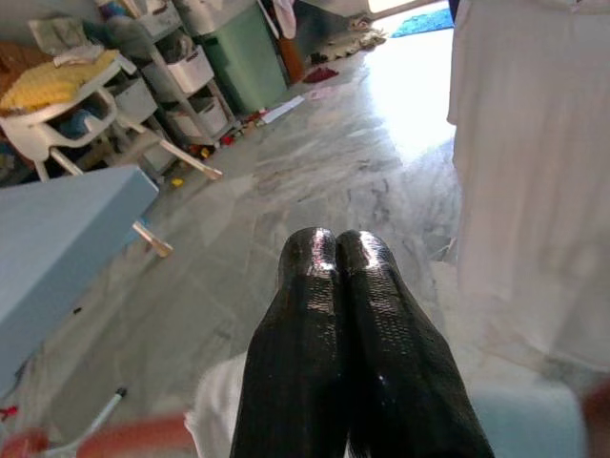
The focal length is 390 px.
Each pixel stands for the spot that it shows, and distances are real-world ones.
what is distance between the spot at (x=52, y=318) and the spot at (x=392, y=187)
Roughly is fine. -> ~114cm
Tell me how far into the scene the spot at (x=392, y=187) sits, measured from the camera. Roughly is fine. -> Around 135cm.
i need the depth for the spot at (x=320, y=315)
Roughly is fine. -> The camera is 6cm from the spot at (x=320, y=315).
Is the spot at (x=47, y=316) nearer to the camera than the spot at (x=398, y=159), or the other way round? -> That's the spot at (x=47, y=316).
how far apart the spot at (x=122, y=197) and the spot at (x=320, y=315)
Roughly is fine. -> ~46cm
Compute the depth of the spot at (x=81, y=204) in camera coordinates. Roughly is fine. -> I'd estimate 47cm.
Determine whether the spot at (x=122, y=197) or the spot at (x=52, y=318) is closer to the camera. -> The spot at (x=52, y=318) is in front.
